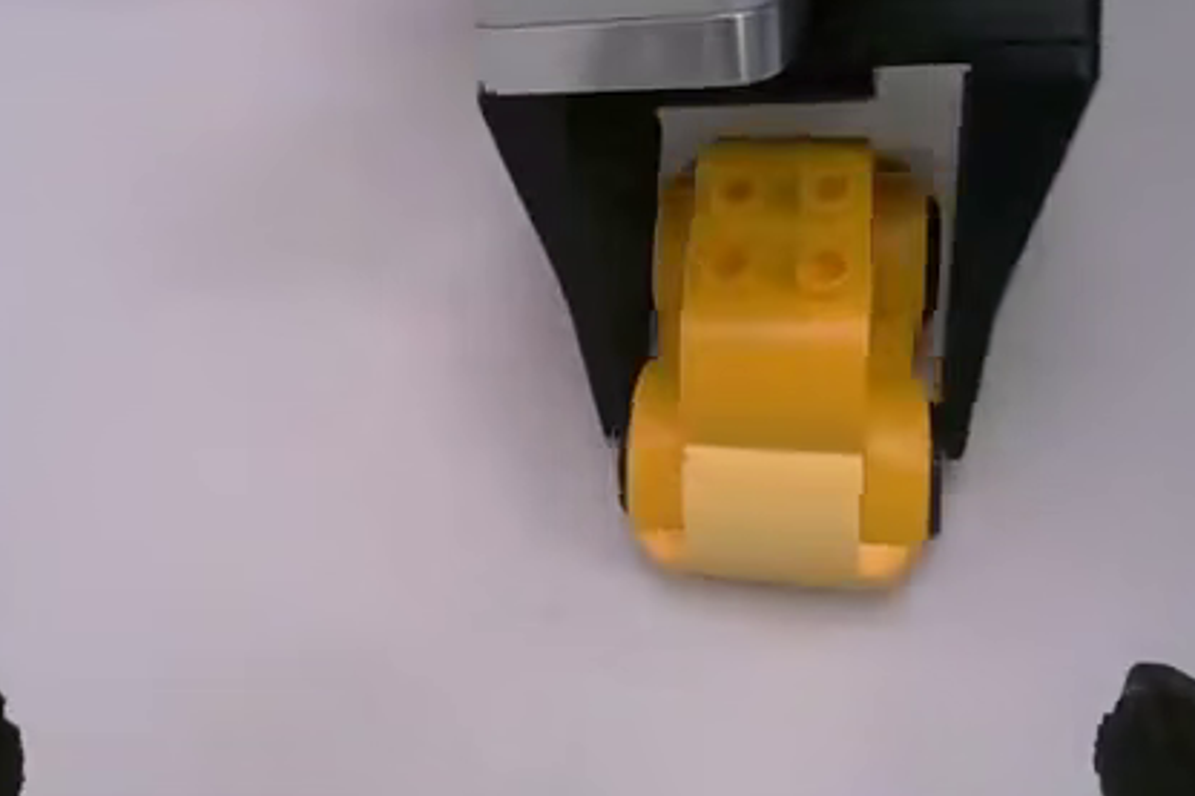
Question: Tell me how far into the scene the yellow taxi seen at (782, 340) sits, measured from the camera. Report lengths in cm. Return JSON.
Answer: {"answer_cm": 19.3}

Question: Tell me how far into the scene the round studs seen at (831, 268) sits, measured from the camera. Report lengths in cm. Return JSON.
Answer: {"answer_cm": 19.4}

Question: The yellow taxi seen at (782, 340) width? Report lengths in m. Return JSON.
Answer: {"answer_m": 0.053}

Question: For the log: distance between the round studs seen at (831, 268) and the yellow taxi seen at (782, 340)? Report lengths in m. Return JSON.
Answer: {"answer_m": 0.015}

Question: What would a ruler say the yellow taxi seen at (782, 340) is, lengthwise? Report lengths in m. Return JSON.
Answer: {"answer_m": 0.082}

